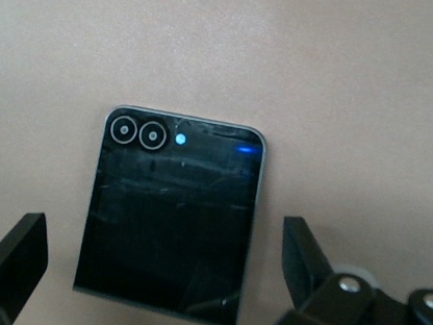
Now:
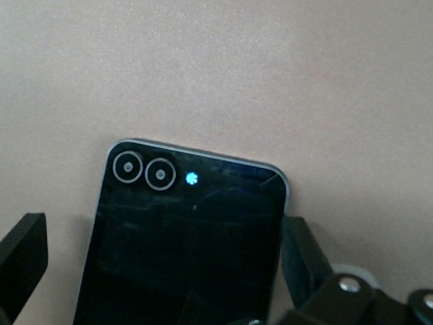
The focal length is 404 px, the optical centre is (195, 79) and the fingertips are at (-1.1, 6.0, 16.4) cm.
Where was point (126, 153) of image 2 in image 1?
[122, 118]
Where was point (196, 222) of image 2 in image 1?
[185, 179]
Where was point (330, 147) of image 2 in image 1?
[304, 112]
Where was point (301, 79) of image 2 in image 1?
[278, 52]
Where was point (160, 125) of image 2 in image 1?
[153, 94]
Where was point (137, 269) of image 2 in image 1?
[133, 221]
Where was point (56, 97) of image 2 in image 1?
[59, 71]
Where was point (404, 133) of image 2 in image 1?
[370, 99]
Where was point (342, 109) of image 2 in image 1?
[315, 78]
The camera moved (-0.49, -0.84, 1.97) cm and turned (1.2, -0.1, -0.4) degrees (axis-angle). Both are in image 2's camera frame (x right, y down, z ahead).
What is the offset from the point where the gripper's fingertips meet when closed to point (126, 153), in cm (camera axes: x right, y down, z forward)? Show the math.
Match in image 1: (122, 118)
Lens distortion: small
With the camera's turn undone = (122, 118) rotated by (-1.2, 0.1, 0.4) degrees = (122, 126)
Disparity in y = 126 - 153 = -27 px
Pixels from centre = 126 - 79 = 47 px
Depth = (focal length * move down - pixels from centre * move ahead) / disparity = (404 * (-0.84) - 47 * 1.97) / (-27) = (-339.36 - 92.59) / (-27) = -431.95 / (-27) = 16.0 cm
Right of the camera = (x - centre x) * depth / focal length = (126 - 195) * 16.0 / 404 = -2.7 cm
Down from the camera = (y - centre y) * depth / focal length = (153 - 79) * 16.0 / 404 = 2.9 cm
From the fingertips = (right, down, depth) - fingertips = (-2.7, 2.9, 16.0) - (-1.1, 6.0, 16.4) = (-1.6, -3.1, -0.4) cm
Would closing now pinch that exact spot? no
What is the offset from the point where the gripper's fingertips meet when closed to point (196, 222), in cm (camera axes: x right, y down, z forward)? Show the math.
Match in image 1: (185, 179)
Lens distortion: small
With the camera's turn undone = (185, 179) rotated by (-1.2, 0.1, 0.4) degrees = (185, 188)
Disparity in y = 188 - 222 = -34 px
Pixels from centre = 188 - 79 = 109 px
Depth = (focal length * move down - pixels from centre * move ahead) / disparity = (404 * (-0.84) - 109 * 1.97) / (-34) = (-339.36 - 214.73) / (-34) = -554.09 / (-34) = 16.3 cm
Right of the camera = (x - centre x) * depth / focal length = (196 - 195) * 16.3 / 404 = 0.0 cm
Down from the camera = (y - centre y) * depth / focal length = (222 - 79) * 16.3 / 404 = 5.8 cm
From the fingertips = (right, down, depth) - fingertips = (0.0, 5.8, 16.3) - (-1.1, 6.0, 16.4) = (1.1, -0.2, -0.1) cm
Would closing now pinch that exact spot? yes
